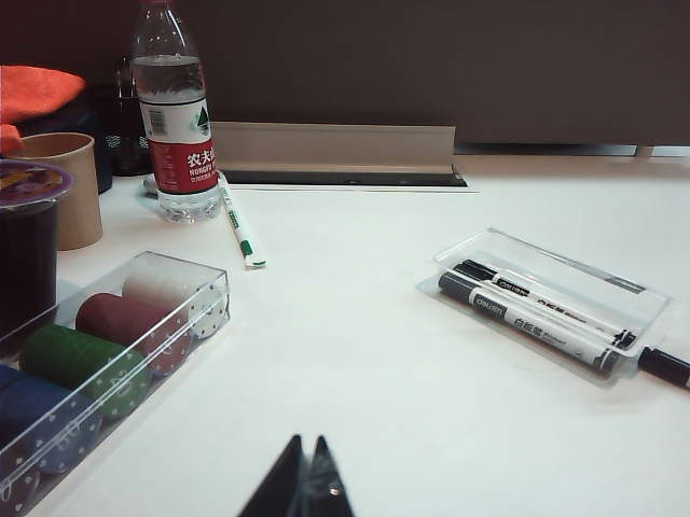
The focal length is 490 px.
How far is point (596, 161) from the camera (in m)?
0.744
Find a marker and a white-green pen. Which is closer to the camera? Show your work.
Marker: at (593, 352), depth ≈ 33.6 cm
White-green pen: at (252, 259), depth ≈ 44.5 cm
Comparison: 33.6 < 44.5
Answer: marker
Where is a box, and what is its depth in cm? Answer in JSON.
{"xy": [101, 350], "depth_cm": 28.3}
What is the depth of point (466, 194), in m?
0.612
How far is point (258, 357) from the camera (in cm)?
33.7
